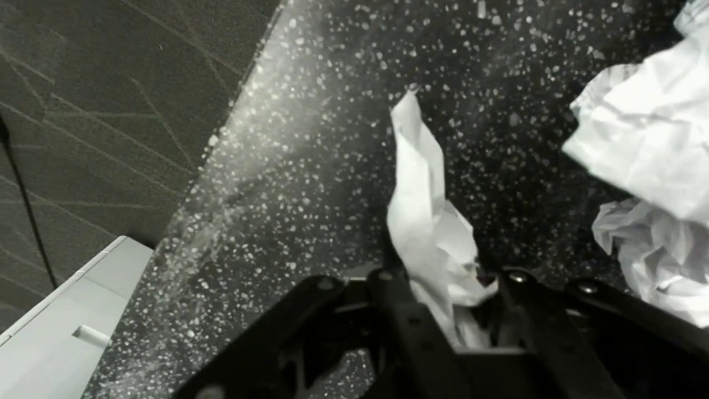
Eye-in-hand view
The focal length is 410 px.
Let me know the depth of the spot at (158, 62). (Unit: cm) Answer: 98 centimeters
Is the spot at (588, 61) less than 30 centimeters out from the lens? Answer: yes
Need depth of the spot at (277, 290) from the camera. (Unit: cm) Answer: 19 centimeters
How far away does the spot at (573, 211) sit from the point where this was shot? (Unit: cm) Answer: 16 centimeters
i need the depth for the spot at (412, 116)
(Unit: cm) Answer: 14 centimeters
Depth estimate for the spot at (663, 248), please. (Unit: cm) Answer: 12 centimeters
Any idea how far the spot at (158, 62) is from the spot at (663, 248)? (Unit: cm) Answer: 109 centimeters
